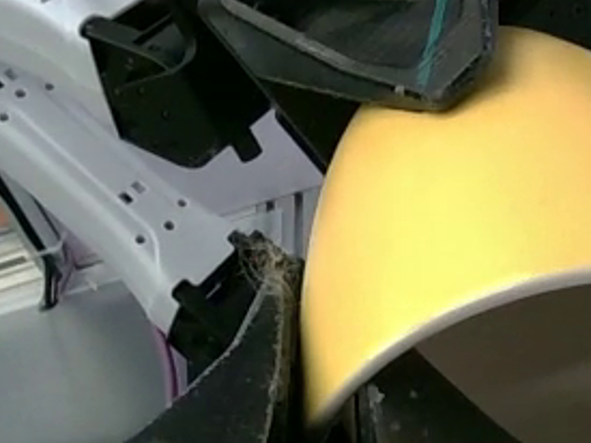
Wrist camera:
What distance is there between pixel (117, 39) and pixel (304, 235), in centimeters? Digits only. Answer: 44.6
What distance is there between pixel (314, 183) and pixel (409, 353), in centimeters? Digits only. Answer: 72.4
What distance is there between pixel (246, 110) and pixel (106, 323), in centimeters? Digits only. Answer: 48.5
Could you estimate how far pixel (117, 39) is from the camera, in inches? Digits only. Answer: 13.3
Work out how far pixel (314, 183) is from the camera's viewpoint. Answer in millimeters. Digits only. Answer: 833
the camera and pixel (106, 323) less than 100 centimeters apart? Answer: Yes
